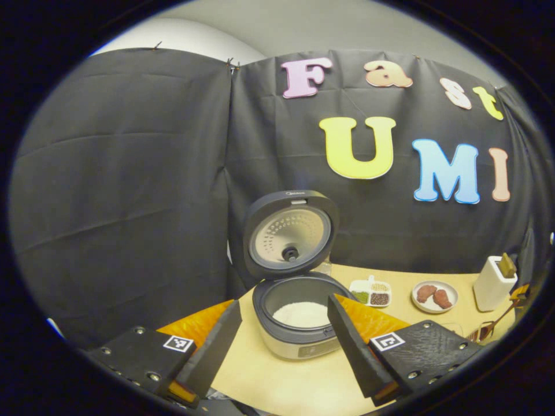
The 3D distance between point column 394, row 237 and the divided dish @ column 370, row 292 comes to 31.8 centimeters.
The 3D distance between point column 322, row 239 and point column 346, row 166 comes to 45.2 centimeters.
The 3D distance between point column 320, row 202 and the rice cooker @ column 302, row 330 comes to 31.8 centimeters.
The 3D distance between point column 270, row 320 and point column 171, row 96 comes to 114.7 centimeters.
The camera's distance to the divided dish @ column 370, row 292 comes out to 56.4 centimeters.
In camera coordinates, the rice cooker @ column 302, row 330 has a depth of 28.8 centimeters.
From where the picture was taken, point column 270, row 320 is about 32.3 centimeters away.
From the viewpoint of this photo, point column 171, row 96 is 68.6 centimeters away.
